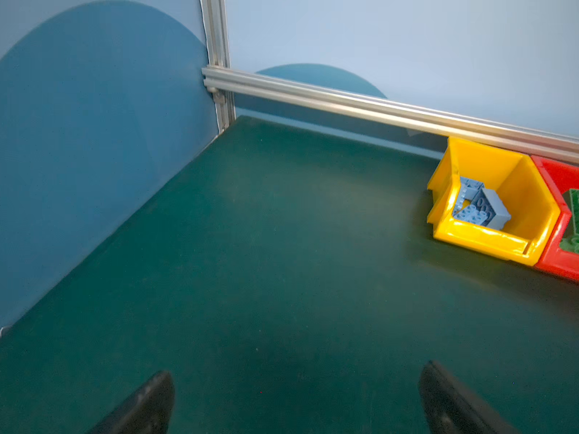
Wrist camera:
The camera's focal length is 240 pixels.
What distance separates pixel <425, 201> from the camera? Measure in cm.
41.0
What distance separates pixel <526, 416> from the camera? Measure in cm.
20.6
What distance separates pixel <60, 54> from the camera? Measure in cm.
26.9
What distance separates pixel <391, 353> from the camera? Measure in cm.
23.5
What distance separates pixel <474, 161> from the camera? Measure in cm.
40.9
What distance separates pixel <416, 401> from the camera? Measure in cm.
20.8
